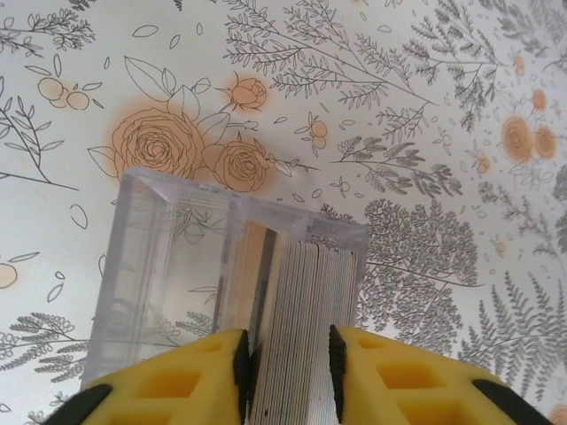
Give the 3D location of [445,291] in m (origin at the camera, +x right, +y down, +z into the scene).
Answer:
(0.108, 0.054, 0.233)

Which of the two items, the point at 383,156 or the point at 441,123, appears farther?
the point at 441,123

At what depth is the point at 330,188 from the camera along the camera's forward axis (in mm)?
200

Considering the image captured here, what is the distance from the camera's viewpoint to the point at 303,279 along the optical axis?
95 millimetres

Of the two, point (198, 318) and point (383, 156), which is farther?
point (383, 156)

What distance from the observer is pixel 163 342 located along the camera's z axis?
15.4 cm

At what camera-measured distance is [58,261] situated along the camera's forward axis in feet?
0.457

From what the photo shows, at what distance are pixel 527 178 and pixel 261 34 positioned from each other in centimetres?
24.7

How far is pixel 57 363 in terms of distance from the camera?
0.136 metres

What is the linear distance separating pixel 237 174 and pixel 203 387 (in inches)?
4.94

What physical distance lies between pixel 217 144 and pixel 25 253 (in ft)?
0.305

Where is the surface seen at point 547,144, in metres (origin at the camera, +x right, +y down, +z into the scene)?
(0.233, -0.060, 0.305)

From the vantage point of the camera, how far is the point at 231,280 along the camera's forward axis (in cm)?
17.0

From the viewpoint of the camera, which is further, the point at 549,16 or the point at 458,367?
the point at 549,16

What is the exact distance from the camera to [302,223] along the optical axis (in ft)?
0.623

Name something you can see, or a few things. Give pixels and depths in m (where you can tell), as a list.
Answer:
- clear box (168, 266)
- credit cards (306, 301): 0.095 m

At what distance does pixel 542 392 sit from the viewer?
10.63 inches

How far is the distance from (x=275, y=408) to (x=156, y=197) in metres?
0.106
